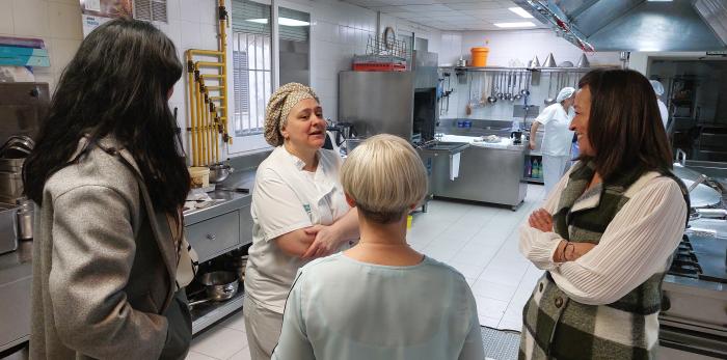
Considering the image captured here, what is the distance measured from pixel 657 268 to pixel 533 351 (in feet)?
1.52

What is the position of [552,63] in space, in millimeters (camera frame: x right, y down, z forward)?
(2826, -1744, 7129)

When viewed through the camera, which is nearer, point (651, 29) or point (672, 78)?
point (651, 29)

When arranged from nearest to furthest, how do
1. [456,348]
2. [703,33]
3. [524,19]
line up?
[456,348] < [703,33] < [524,19]

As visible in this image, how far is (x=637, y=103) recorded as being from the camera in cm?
131

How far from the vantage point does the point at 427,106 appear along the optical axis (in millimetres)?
5664

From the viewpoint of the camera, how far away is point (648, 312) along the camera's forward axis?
4.33 feet

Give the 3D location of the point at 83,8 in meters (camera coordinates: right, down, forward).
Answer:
(-1.52, -0.93, 2.59)

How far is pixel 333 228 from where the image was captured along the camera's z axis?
1496 mm

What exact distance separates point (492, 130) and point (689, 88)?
339 centimetres

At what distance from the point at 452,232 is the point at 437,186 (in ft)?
3.96

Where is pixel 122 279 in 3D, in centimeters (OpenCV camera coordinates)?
(-47, 19, 92)

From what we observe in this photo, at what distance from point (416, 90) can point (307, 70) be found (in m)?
1.28

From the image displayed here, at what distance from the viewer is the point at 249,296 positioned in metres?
1.60

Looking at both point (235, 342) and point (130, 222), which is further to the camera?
point (235, 342)

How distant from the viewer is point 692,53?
436cm

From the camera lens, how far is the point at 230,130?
12.1ft

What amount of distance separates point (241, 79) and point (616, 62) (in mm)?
5613

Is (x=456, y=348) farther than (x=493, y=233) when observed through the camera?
No

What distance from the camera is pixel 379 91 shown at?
5.09m

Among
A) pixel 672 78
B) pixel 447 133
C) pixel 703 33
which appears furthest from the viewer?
pixel 447 133

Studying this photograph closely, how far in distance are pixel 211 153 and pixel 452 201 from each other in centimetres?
358

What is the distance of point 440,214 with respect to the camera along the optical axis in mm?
5594
